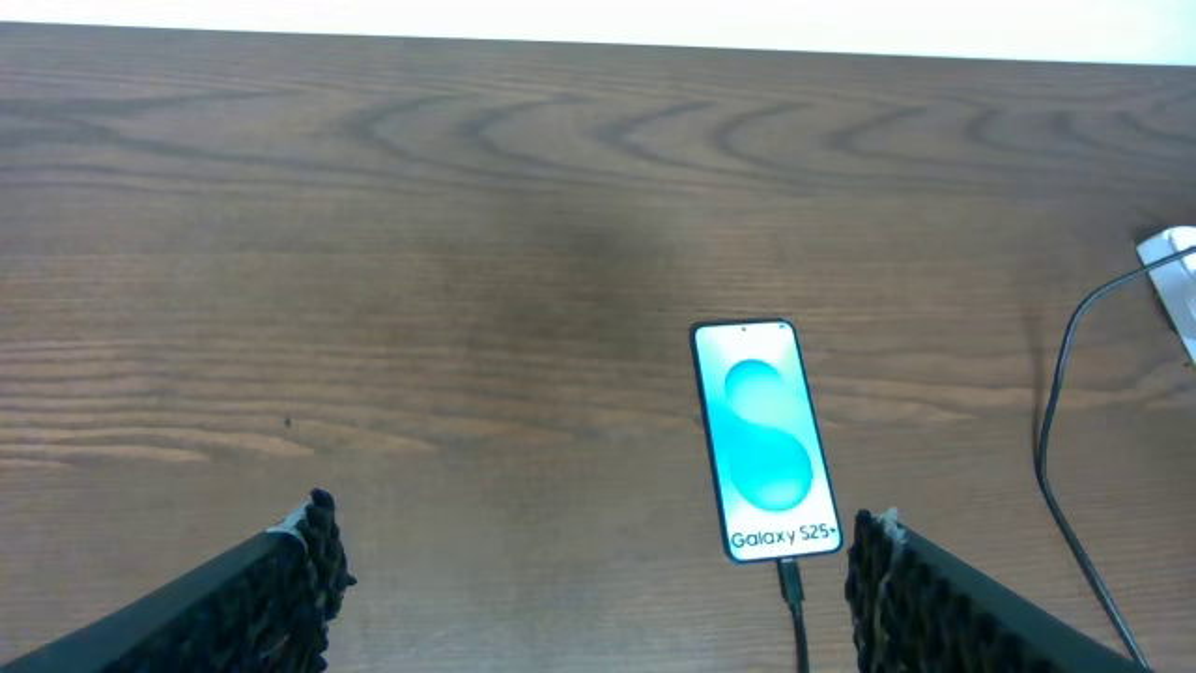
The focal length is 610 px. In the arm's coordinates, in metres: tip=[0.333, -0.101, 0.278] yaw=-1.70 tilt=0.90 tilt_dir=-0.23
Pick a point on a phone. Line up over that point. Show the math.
Phone: pixel (778, 513)
Going straight down, the gripper lands at: (537, 598)
Gap right in the picture: about 0.148 m
Gap up in the picture: about 0.050 m
Picture right, in the arm's axes = (cos(yaw), sin(yaw)) = (cos(-1.70), sin(-1.70)) = (-0.129, -0.992)
Picture up, in the arm's axes = (-sin(yaw), cos(yaw)) = (0.992, -0.129)
Move = gap right * picture right + gap up * picture up = 0.148 * (-0.129, -0.992) + 0.050 * (0.992, -0.129) = (0.031, -0.153) m
New position = tip + move = (0.333, -0.101) + (0.031, -0.153) = (0.364, -0.254) m
Length of the move = sqrt(0.031^2 + (-0.153)^2) = 0.156 m
Lined up already (within 0.02 m)? 0.156 >= 0.02, so no
